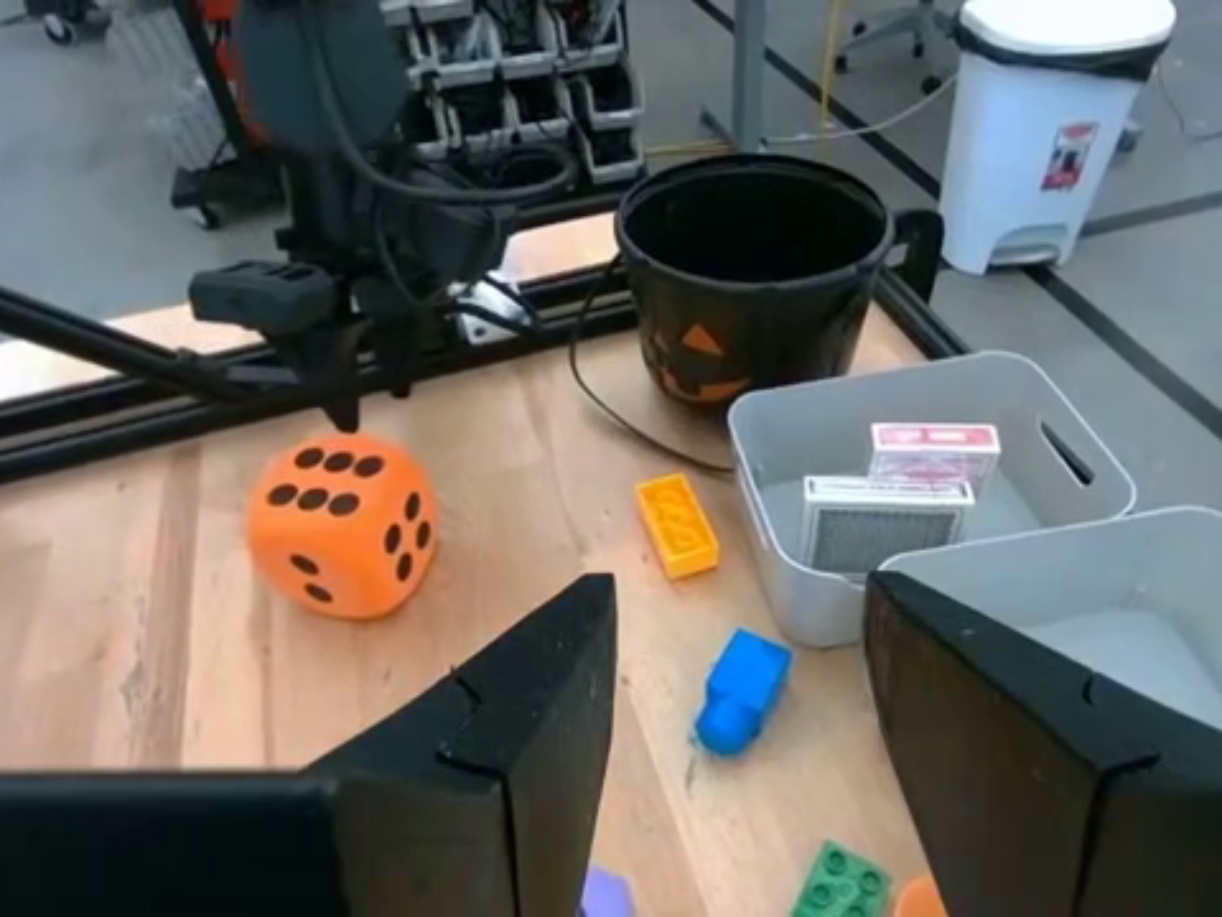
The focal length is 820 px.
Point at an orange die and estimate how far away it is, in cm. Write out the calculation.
Position in the image: (344, 510)
Edge pixels: (248, 526), (436, 526)
Apparent size = 436 - 248 = 188 px
Actual size: about 10.2 cm
Depth = focal length * actual size / apparent size = 820 * 10.2 / 188 = 44.5 cm
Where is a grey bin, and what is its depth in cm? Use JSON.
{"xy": [798, 424], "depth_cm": 50.5}
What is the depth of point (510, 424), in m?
0.597
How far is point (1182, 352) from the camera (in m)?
1.924
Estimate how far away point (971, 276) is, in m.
2.170
